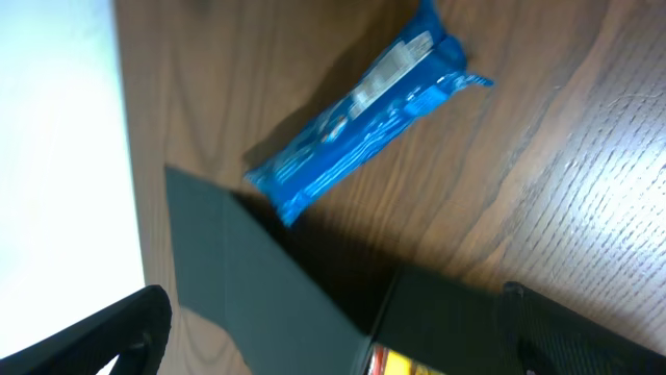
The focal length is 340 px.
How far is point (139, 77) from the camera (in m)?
0.298
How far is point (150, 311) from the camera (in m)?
0.086
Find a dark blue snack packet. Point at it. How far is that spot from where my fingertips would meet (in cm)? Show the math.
Where the fingertips would meet: at (329, 310), depth: about 9.5 cm
Dark blue snack packet: at (414, 76), depth: about 16.6 cm
Forward = object depth - fingertip depth = 16.6 - 9.5 = 7.1 cm
Right of the fingertips: about 4.2 cm
Down from the fingertips: about -8.9 cm
Distance = sqrt(forward^2 + right^2 + down^2) = sqrt(7.1^2 + 4.2^2 + (-8.9)^2) = 12.1 cm
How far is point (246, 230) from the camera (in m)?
0.303
